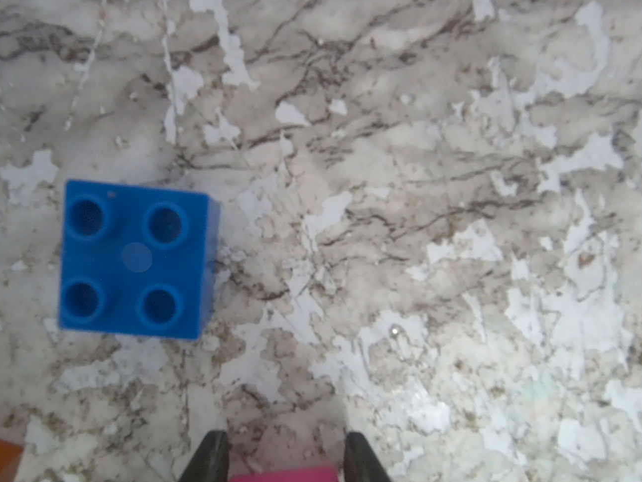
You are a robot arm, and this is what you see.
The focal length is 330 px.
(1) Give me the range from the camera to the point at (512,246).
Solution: about 109 millimeters
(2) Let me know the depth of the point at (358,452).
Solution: about 82 millimeters
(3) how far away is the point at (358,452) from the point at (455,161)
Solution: about 80 millimeters
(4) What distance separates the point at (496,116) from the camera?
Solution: about 108 millimeters
